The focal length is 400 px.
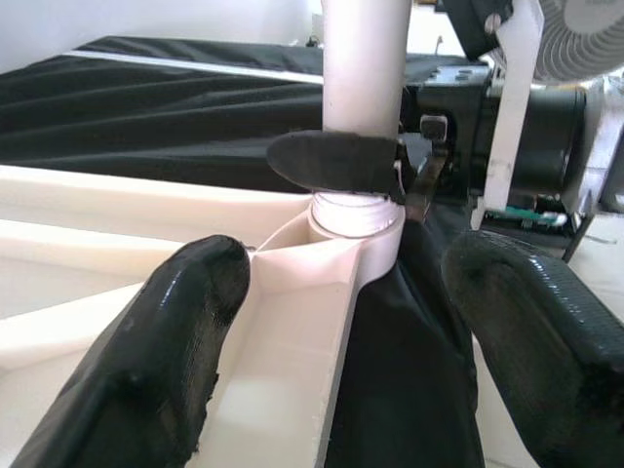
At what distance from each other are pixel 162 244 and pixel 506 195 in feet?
0.503

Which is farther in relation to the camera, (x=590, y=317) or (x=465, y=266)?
(x=465, y=266)

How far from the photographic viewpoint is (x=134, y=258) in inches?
7.35

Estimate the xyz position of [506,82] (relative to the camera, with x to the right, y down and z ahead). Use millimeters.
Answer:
(70, -54, 140)

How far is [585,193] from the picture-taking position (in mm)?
145

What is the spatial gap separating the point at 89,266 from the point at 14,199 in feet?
0.301

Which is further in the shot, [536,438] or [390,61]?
[390,61]

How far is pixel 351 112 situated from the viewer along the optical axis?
16.7cm

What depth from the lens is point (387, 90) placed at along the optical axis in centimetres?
16.2

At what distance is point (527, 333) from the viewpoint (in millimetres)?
68

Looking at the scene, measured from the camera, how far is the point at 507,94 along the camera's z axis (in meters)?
0.141

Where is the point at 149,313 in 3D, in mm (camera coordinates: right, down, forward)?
(-26, 13, 63)

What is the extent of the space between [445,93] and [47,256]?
20.1 centimetres

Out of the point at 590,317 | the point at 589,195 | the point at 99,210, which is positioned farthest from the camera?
the point at 99,210

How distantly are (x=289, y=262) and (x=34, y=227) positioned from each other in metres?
0.131

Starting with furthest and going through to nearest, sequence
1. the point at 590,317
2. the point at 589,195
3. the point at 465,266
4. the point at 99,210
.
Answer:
the point at 99,210
the point at 589,195
the point at 465,266
the point at 590,317

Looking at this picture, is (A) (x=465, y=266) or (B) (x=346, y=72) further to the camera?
(B) (x=346, y=72)

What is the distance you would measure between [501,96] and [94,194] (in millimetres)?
213

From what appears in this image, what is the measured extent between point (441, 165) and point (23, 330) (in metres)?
0.178

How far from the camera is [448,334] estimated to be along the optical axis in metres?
0.179

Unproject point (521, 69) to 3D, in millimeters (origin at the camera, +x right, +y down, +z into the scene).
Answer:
(73, -57, 135)

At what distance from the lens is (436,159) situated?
16.6cm

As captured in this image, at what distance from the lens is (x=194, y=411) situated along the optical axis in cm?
6.8
